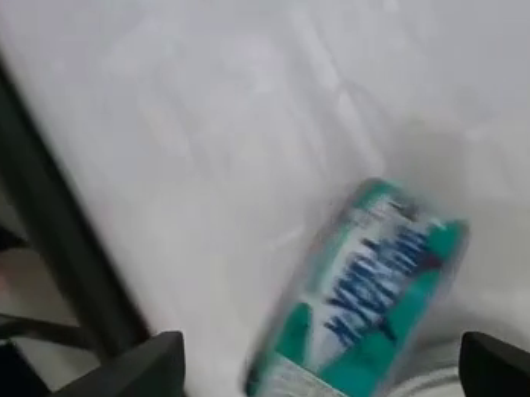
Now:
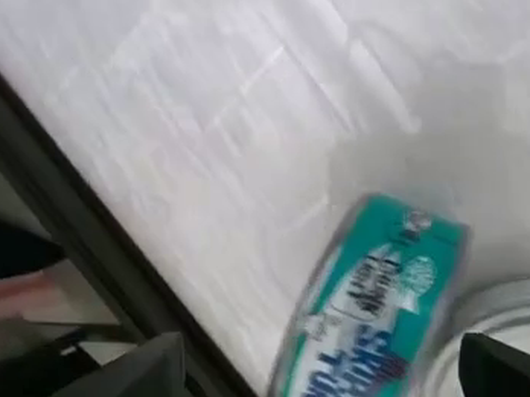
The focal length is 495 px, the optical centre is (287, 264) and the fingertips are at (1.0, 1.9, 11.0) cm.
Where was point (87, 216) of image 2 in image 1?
[62, 210]
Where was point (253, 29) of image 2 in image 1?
[250, 62]
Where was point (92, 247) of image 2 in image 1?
[63, 242]
